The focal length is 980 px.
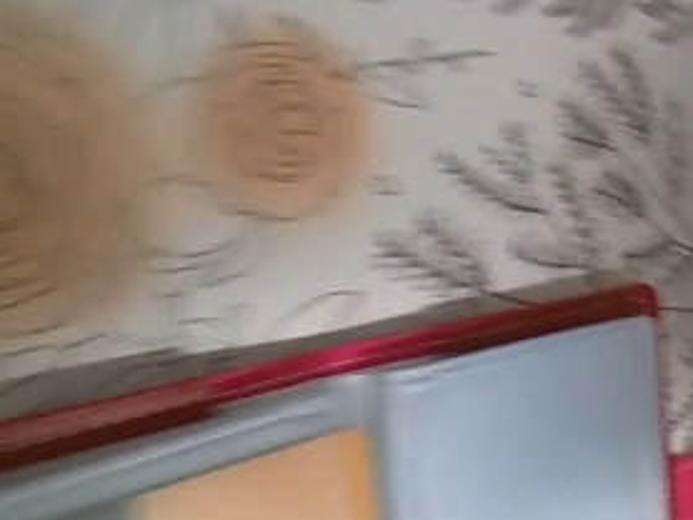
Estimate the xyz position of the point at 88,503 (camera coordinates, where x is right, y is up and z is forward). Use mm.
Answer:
(-32, -30, 125)

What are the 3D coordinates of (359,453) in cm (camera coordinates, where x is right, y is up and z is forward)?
(0.2, -3.0, 14.9)

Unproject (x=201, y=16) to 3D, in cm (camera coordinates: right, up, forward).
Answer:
(-1.9, 3.3, 14.6)

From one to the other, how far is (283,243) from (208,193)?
1.4cm

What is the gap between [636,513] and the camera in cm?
18.4

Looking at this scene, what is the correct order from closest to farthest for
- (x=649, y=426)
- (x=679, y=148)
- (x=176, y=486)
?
(x=176, y=486), (x=649, y=426), (x=679, y=148)

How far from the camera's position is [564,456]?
0.175m

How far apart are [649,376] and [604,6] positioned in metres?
0.074

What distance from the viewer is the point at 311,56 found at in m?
0.156

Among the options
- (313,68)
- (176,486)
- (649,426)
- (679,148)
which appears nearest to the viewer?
(176,486)

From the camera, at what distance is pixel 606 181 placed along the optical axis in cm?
19.4

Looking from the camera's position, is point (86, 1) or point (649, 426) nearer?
point (86, 1)

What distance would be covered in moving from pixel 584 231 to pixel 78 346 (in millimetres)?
99

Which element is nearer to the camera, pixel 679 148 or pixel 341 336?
pixel 341 336

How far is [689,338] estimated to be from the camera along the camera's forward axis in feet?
0.686

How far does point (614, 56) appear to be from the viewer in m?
0.195

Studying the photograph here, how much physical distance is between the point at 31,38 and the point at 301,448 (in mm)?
63

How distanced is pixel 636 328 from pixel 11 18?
11.8 cm

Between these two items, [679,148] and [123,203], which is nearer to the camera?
[123,203]

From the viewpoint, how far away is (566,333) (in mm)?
176

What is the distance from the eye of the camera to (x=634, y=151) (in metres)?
0.198

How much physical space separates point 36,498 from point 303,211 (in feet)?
0.189

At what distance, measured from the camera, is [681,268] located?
0.208 meters
